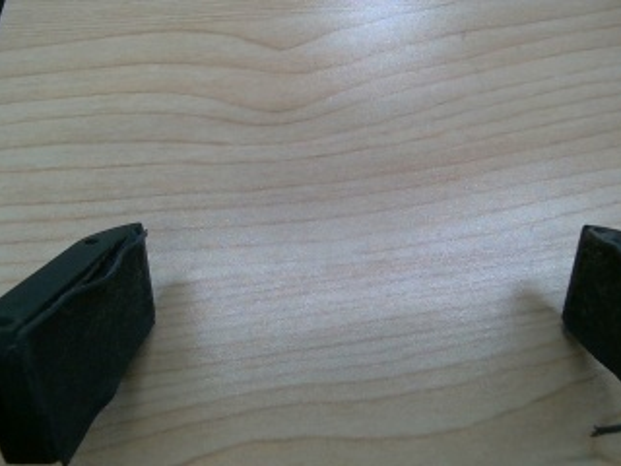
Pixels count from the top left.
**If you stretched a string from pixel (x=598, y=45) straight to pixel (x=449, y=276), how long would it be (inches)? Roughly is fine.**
Just about 4 inches.

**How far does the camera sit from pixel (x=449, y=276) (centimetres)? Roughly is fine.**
10 centimetres.

